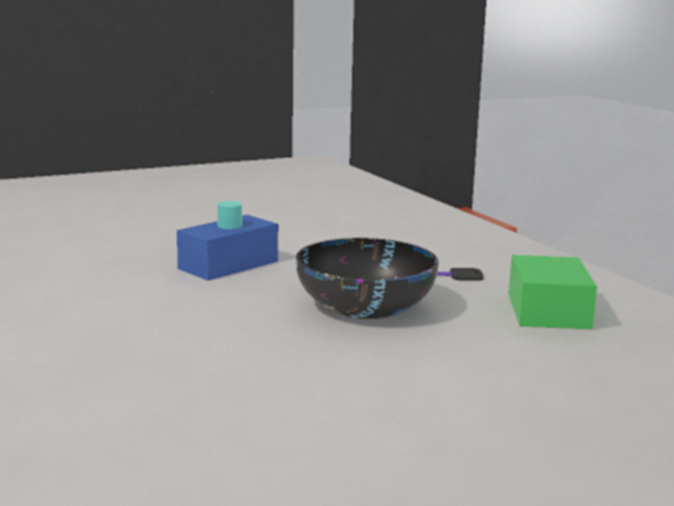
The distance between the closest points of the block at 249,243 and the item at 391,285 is 6.8 cm.
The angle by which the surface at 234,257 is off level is 90°.
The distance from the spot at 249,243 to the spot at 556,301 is 24.7 cm.
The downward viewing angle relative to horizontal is 17°.
